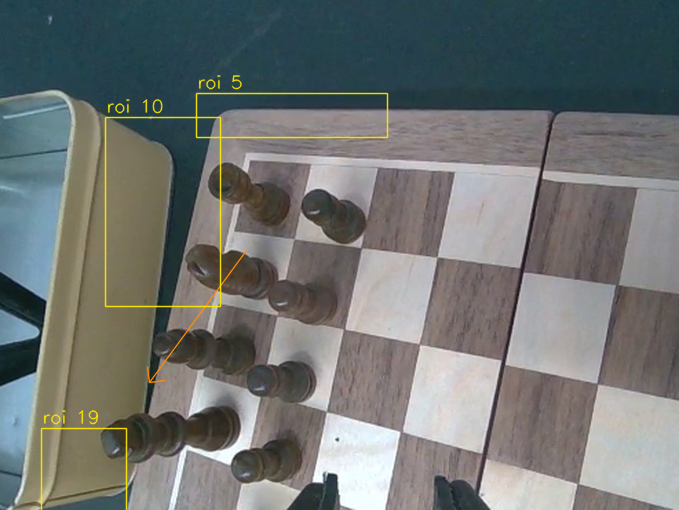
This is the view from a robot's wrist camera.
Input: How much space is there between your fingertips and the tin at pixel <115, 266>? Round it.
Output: About 8 inches
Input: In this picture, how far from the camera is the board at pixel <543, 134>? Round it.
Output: About 7 inches
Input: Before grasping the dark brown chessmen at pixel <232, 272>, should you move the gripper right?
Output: No
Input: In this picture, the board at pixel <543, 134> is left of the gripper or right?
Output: Right
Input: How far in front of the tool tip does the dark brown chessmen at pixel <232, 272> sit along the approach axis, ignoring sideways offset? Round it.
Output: About 4 inches
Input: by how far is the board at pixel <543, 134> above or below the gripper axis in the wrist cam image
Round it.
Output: 2 inches up
